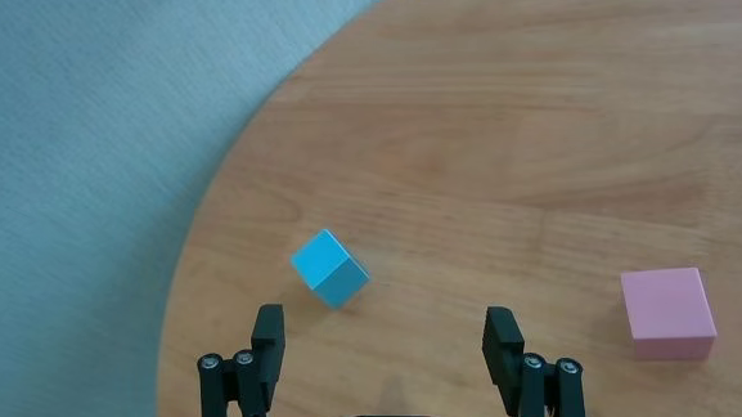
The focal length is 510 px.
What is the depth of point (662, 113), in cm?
29.5
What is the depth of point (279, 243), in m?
0.364
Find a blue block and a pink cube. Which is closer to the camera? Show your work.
Blue block: pixel (325, 265), depth ≈ 29.6 cm
Pink cube: pixel (669, 310), depth ≈ 20.8 cm
Compare the depths: 20.8 < 29.6
Closer: pink cube
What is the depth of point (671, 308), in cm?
20.8
